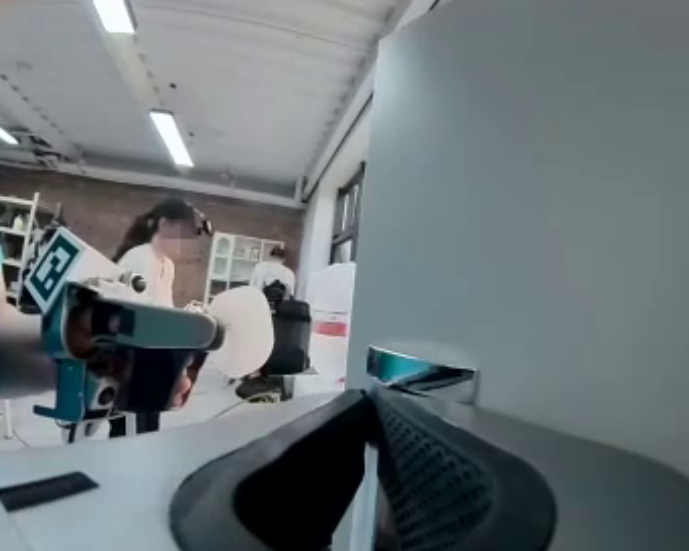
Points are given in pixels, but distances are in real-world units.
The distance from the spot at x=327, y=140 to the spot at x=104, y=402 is 11.0 feet.
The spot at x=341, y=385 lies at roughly 4.1 feet from the camera.
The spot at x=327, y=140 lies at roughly 10.4 feet from the camera.
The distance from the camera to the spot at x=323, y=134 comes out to 10.5 feet.
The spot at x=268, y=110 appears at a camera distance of 9.1 feet.
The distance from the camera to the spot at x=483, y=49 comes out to 0.3 feet.
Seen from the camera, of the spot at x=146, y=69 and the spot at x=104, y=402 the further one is the spot at x=146, y=69.
